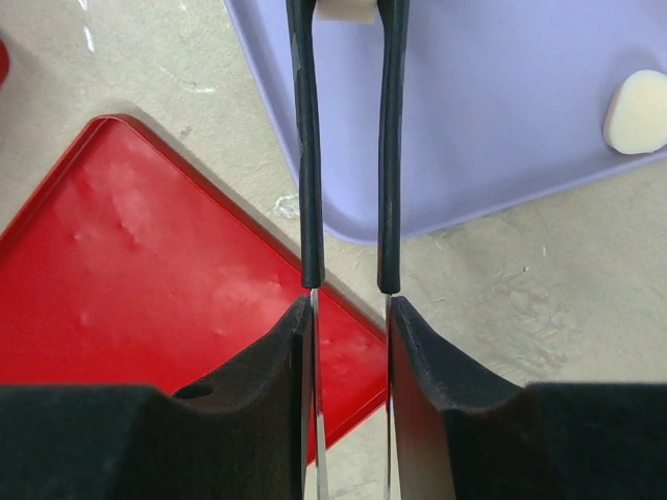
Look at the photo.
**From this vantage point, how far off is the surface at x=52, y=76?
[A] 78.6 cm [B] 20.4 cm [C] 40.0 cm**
B

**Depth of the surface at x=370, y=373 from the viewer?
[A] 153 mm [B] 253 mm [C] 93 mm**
B

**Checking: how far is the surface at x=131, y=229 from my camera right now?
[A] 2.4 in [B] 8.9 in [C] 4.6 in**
B

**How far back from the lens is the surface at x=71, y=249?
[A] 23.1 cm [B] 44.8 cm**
A

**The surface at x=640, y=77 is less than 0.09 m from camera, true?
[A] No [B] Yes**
A

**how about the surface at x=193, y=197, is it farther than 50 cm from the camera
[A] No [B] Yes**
A

